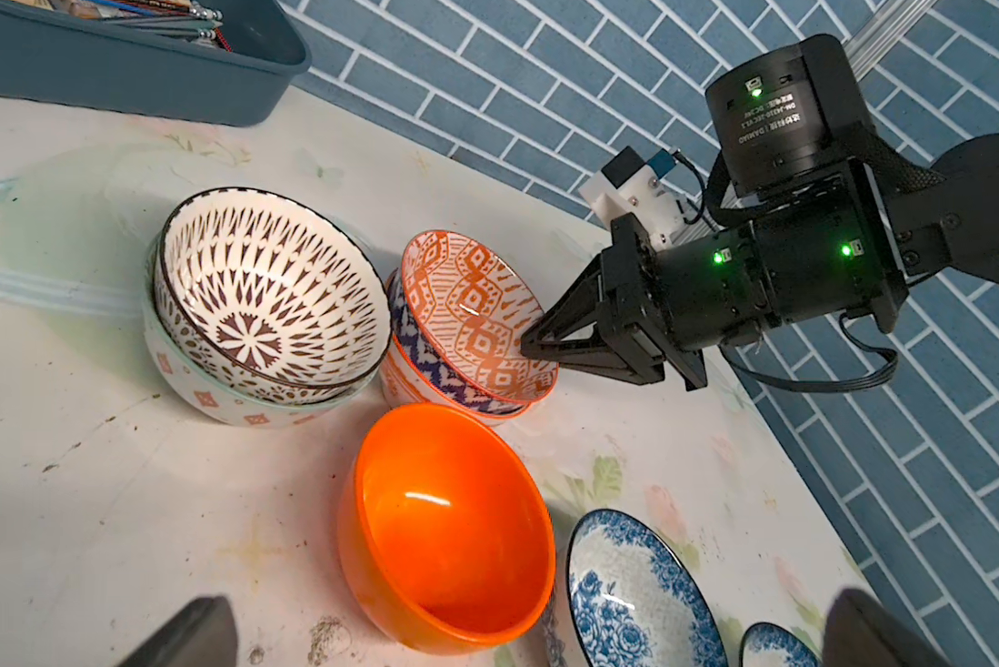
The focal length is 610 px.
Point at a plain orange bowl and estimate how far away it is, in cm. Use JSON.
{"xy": [445, 526], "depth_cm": 32.1}
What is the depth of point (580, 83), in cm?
73.5
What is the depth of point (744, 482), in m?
0.611
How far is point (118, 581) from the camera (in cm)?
23.4
